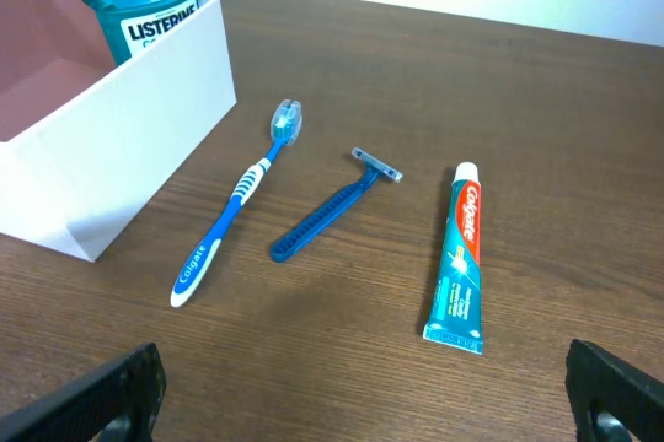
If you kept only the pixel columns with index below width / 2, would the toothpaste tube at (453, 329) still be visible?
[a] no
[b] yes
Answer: a
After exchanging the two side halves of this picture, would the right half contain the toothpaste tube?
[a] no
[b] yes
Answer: a
